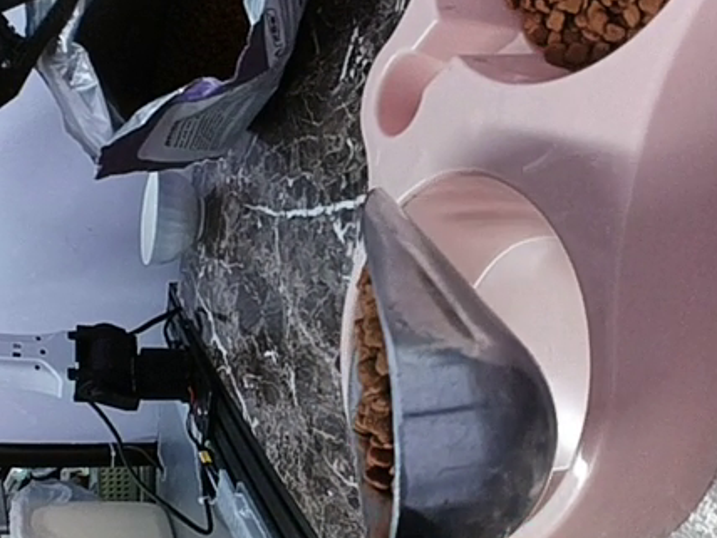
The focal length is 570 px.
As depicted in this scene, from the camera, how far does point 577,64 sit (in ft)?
0.601

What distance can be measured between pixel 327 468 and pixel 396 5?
29.3 cm

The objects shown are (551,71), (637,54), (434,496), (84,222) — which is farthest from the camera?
(84,222)

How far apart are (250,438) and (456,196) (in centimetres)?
36.5

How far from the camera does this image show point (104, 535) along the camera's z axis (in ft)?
2.345

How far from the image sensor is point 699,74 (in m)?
0.115

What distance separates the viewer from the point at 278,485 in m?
0.429

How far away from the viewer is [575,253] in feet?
0.455

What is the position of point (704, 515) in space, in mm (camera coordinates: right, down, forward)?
(105, 75, 142)

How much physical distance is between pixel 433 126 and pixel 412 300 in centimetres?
11.0

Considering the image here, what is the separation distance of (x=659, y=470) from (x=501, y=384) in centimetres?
7.7

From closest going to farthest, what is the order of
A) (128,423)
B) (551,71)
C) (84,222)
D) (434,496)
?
(434,496) < (551,71) < (84,222) < (128,423)

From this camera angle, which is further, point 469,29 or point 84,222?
point 84,222

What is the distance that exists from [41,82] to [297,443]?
0.604 m

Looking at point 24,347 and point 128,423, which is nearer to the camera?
point 24,347

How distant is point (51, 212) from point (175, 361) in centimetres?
29.9

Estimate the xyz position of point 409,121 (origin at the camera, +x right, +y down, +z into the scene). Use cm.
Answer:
(2.0, -6.0, 22.6)

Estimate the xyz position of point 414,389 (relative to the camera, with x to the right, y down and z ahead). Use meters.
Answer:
(0.009, 0.019, 0.091)

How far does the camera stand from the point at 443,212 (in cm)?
21.0

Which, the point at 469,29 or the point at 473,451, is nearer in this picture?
the point at 473,451

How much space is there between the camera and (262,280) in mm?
481

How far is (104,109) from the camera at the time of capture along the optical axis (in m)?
0.310

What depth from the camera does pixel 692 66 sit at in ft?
0.376
